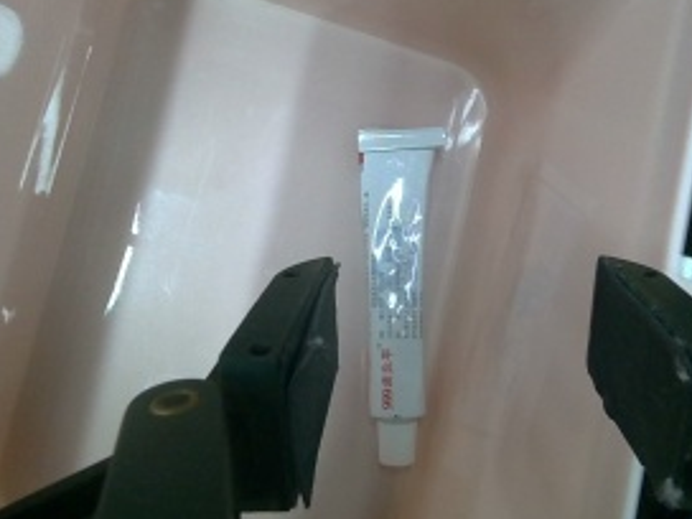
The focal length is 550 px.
* **the surface at (227, 118) distance from lens:** 0.216 meters
* **pixel of the small white tube:** (398, 293)
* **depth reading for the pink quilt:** not in frame
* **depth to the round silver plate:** not visible
